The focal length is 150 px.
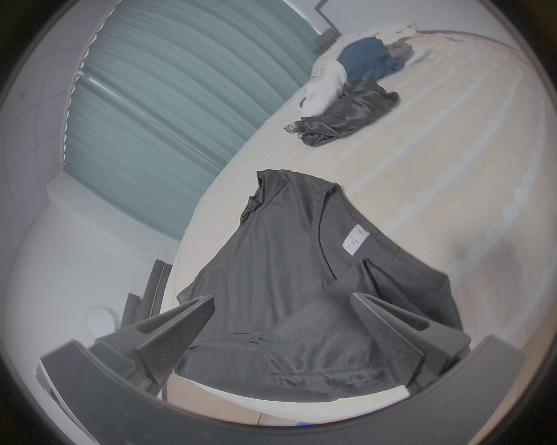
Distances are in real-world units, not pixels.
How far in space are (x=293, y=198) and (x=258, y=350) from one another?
254 millimetres

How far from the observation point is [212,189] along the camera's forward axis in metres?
1.183

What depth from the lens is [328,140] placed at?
0.288m

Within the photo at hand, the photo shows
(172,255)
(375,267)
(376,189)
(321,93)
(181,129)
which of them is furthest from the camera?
(172,255)

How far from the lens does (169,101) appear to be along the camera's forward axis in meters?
1.016

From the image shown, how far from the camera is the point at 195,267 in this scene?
0.532 m

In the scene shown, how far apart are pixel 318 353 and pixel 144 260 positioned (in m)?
2.704

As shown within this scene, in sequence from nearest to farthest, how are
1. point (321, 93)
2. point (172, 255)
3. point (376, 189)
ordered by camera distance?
point (376, 189) → point (321, 93) → point (172, 255)

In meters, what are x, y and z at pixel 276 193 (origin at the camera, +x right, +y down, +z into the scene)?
(-0.002, -0.066, 0.333)

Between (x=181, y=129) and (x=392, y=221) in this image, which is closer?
(x=392, y=221)

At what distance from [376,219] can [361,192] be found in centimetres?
4.8

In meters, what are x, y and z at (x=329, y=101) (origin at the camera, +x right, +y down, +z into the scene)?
(0.117, -0.273, 0.271)

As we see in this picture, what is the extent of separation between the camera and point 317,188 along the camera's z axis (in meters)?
0.238

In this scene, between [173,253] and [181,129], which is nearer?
[181,129]

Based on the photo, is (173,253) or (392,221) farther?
(173,253)

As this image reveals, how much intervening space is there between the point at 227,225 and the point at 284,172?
0.262m

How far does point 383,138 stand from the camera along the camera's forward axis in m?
0.189

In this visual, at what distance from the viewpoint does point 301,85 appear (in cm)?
112.2

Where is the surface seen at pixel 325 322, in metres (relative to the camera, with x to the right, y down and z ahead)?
(0.049, 0.101, 0.132)

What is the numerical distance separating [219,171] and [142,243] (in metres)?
1.728

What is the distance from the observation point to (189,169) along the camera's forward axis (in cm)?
157.1

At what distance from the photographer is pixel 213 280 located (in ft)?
1.155

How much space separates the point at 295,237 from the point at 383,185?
143 millimetres
